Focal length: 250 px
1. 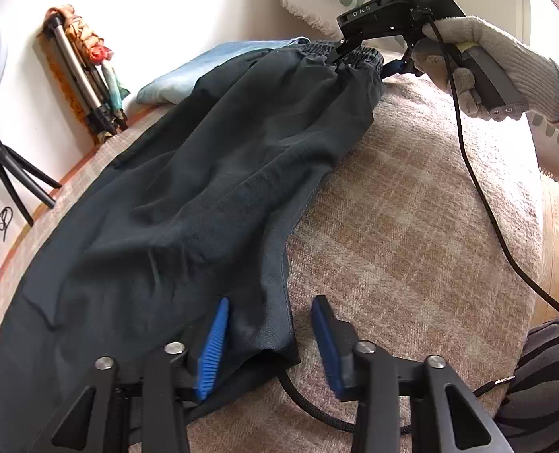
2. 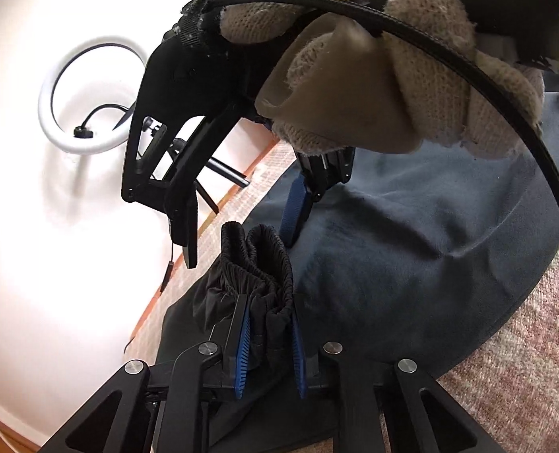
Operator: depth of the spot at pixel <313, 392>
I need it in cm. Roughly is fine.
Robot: approx. 6 cm
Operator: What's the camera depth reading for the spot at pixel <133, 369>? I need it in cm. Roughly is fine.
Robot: approx. 6 cm
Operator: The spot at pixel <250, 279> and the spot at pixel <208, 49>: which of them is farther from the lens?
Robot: the spot at pixel <250, 279>
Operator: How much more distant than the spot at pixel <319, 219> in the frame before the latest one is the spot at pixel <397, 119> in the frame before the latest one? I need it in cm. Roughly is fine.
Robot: approx. 6 cm
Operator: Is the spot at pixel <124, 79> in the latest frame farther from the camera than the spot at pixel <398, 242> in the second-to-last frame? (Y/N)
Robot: Y
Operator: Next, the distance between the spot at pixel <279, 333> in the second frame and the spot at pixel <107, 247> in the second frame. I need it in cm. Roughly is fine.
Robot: approx. 52 cm
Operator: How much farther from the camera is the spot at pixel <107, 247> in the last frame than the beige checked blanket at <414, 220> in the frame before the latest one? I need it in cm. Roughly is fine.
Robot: 31 cm
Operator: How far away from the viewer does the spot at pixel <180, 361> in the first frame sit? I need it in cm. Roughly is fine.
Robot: approx. 7 cm
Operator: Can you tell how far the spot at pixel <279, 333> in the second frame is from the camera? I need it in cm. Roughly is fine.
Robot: approx. 11 cm
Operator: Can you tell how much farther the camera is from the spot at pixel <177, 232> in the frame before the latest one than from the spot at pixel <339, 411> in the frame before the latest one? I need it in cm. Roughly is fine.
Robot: approx. 5 cm
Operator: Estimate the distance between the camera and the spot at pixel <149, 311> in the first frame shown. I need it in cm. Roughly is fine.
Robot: approx. 13 cm
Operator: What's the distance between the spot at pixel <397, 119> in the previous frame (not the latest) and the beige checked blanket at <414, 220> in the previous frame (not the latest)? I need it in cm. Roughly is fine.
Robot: approx. 14 cm
